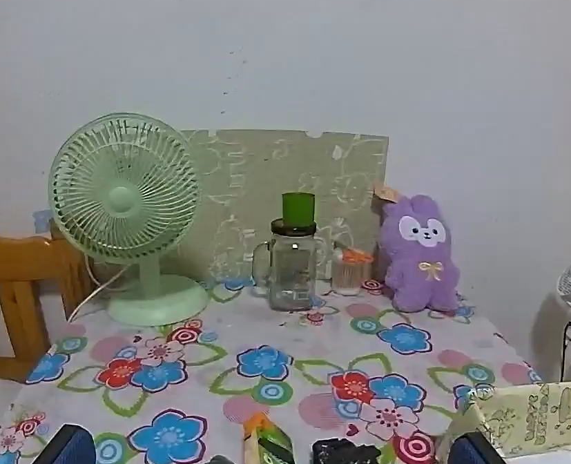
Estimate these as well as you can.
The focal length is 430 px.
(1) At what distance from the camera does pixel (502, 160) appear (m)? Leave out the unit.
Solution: 0.79
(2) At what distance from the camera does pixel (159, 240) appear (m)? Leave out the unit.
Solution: 0.58
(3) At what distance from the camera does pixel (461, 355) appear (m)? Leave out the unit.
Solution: 0.56
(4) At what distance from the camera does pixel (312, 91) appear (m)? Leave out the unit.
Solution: 0.74
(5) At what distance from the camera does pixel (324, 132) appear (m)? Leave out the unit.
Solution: 0.76
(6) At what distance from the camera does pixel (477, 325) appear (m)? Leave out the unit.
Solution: 0.65
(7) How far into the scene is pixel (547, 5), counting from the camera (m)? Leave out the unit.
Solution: 0.70
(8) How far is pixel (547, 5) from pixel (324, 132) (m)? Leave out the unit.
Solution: 0.60
